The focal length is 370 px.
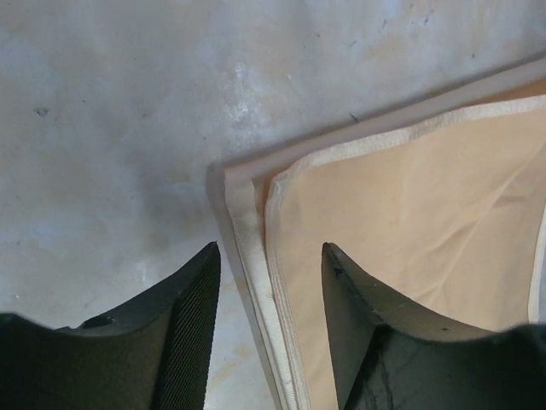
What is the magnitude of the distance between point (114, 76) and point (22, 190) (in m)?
0.051

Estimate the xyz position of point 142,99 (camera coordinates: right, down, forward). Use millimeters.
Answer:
(-48, -38, 134)

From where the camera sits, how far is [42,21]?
0.114m

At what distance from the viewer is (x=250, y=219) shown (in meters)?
0.170

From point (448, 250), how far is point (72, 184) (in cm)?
22.4

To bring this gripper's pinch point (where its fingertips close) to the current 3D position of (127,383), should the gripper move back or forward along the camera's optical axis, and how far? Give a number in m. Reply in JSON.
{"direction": "back", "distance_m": 0.093}

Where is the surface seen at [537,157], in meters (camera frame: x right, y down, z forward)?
(0.186, -0.033, 0.258)

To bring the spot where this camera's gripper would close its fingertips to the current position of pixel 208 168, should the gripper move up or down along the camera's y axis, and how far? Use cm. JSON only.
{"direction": "up", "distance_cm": 3.4}

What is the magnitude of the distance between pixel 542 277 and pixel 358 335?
0.321 meters

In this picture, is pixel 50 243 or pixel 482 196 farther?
pixel 482 196

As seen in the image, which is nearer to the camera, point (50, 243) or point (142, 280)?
point (50, 243)

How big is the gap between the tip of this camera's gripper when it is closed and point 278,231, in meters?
0.031

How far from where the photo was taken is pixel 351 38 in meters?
0.164

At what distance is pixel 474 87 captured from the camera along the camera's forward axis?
0.203 metres

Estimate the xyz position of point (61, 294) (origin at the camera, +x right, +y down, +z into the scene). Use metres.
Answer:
(-0.083, 0.035, 0.143)

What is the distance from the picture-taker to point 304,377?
22.2 cm

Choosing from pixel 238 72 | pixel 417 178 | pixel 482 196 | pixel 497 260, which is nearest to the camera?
pixel 238 72

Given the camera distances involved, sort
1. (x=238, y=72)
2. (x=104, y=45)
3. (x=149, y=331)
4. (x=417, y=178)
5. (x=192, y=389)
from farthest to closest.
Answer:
(x=417, y=178) > (x=238, y=72) > (x=104, y=45) > (x=192, y=389) > (x=149, y=331)

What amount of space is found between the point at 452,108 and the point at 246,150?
112 millimetres

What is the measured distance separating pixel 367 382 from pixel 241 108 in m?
0.112

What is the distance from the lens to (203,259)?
4.85 inches

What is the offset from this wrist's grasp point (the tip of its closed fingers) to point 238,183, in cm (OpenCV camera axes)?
(-1.4, -2.9, 1.3)

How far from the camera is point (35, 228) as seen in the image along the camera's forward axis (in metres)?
0.131

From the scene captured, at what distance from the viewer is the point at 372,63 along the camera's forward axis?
17.3 centimetres

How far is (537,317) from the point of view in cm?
34.1

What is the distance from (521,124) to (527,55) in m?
0.043
